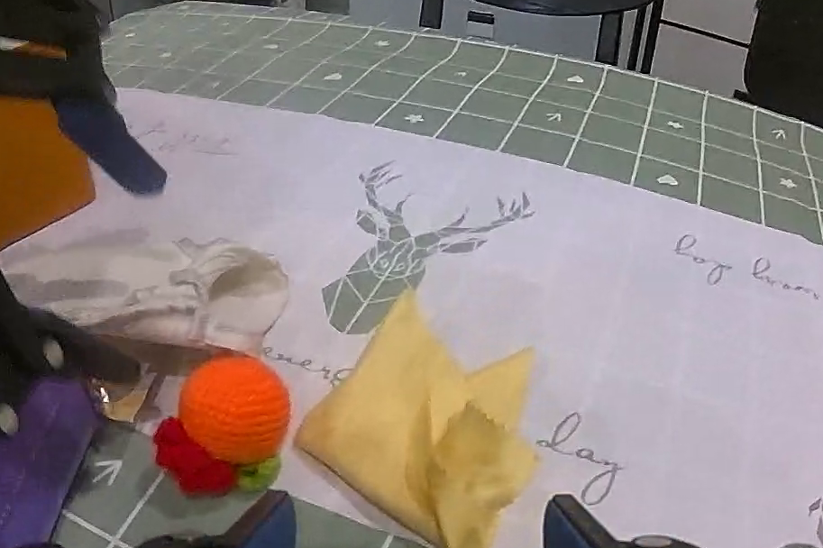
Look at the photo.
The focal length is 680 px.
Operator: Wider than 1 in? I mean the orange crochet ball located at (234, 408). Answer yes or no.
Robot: yes
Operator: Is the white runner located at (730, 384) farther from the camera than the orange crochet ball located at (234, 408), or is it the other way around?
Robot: white runner
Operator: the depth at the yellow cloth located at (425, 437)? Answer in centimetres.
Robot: 25.4
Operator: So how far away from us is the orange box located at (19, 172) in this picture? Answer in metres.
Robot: 0.337
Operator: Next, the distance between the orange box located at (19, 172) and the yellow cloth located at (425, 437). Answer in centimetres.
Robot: 28.9
